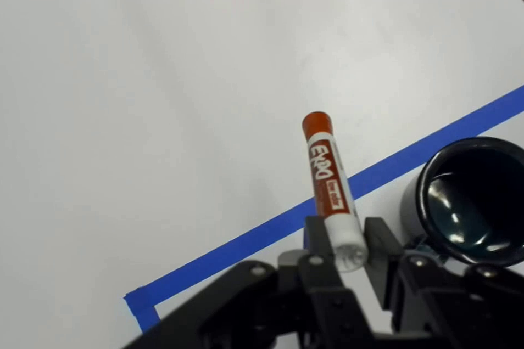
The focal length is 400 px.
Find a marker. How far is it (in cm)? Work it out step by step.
Location: (329, 175)
Endpoints: (314, 197), (349, 187)
Size in pixels = sqrt((349 - 314)**2 + (197 - 187)**2) = 36 px
Actual size ~ 1.7 cm
Distance = focal length * actual size / size in pixels = 400 * 1.7 / 36 = 18.9 cm
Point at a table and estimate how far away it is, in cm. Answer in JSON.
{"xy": [80, 136], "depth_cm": 47.8}
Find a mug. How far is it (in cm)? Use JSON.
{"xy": [483, 203], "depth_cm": 38.9}
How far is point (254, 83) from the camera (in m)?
0.456
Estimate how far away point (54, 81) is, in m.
0.490
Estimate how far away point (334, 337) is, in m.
0.086
